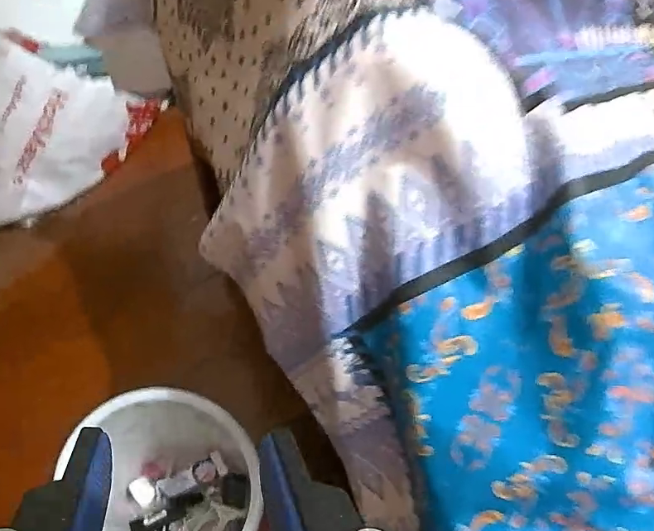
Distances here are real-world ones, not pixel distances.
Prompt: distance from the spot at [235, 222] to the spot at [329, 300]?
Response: 7.4 cm

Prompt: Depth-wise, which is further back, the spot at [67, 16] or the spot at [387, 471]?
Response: the spot at [67, 16]

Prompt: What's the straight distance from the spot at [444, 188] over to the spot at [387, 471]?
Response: 14.4 cm

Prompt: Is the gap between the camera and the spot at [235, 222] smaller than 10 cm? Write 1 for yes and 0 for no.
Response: 0

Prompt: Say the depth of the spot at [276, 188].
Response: 25.2 cm

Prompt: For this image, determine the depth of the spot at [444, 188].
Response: 21.8 cm

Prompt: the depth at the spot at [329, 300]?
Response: 24.7 cm

